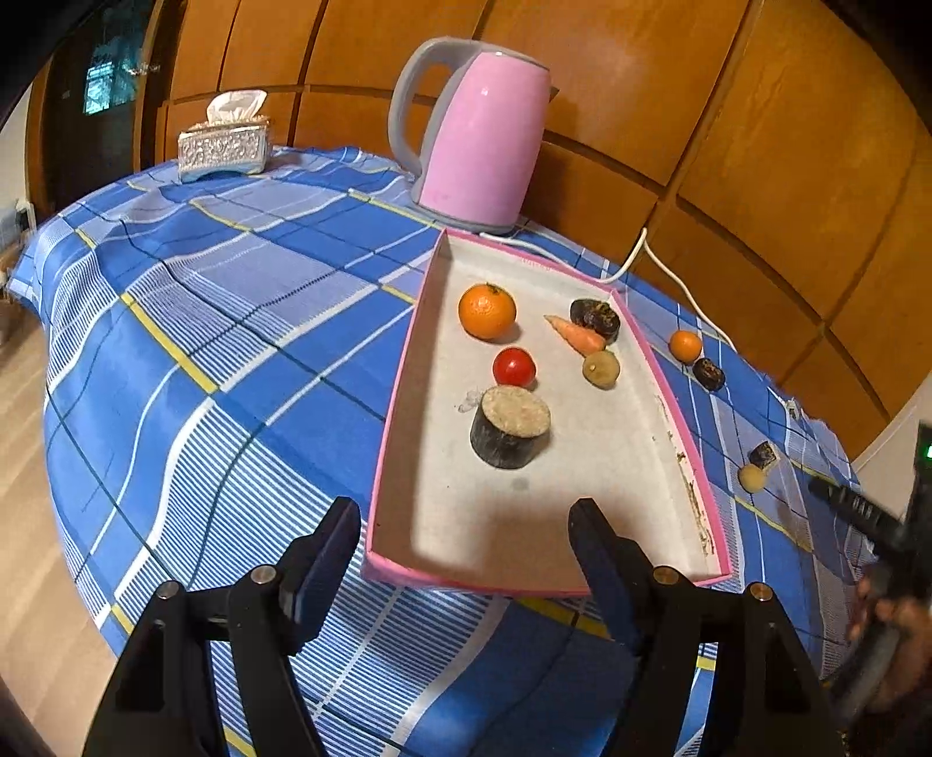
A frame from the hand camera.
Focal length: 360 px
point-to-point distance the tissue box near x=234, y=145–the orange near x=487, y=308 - 556 mm
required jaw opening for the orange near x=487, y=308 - 39 mm
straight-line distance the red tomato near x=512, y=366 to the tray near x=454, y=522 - 98 mm
